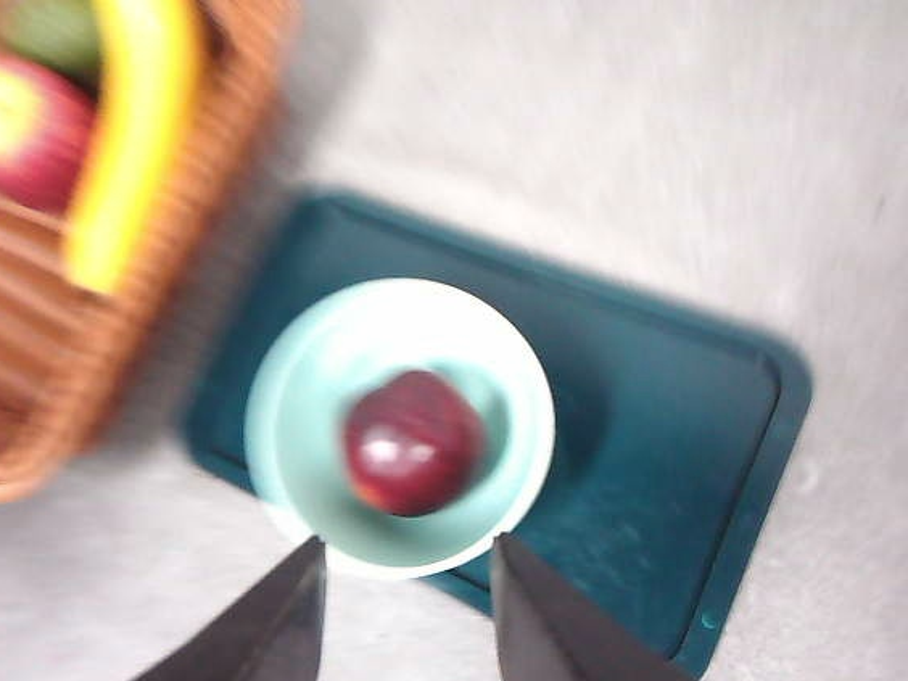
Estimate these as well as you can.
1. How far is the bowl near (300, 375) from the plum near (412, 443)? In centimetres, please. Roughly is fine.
6 cm.
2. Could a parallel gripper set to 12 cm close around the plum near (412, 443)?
Yes.
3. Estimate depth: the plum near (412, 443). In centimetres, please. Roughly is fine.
29 cm.
